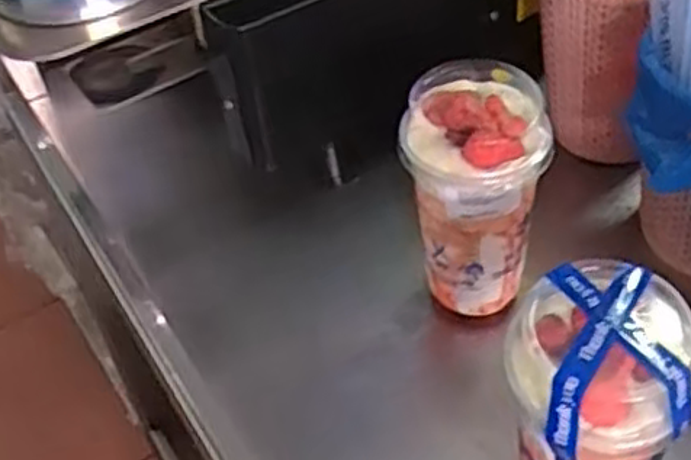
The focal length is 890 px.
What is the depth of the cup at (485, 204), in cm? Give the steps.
Endpoints: (451, 61), (504, 310)
Physical size ≈ 16.9 cm
Size in pixels = √((504 − 451)² + (310 − 61)²) = 255 px
Depth = focal length × physical size ÷ size in pixels = 890 × 16.9 ÷ 255 = 59.0 cm
